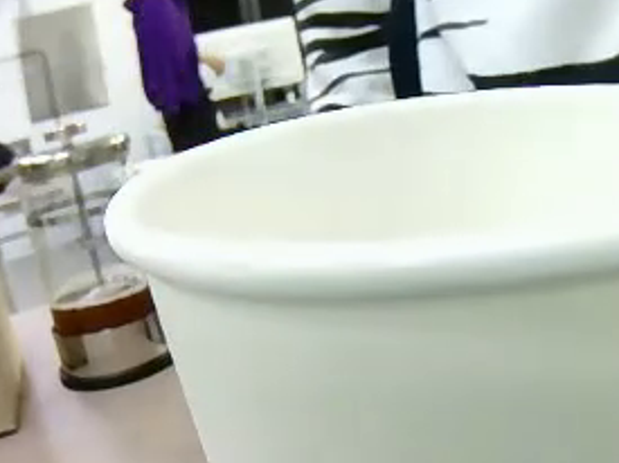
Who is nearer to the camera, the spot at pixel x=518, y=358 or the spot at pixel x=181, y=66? The spot at pixel x=518, y=358
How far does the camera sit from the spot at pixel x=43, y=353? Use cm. Roughly 68.0 centimetres
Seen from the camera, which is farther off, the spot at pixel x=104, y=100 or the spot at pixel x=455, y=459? The spot at pixel x=104, y=100
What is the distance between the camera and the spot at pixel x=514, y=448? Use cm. Roughly 6.6 centimetres
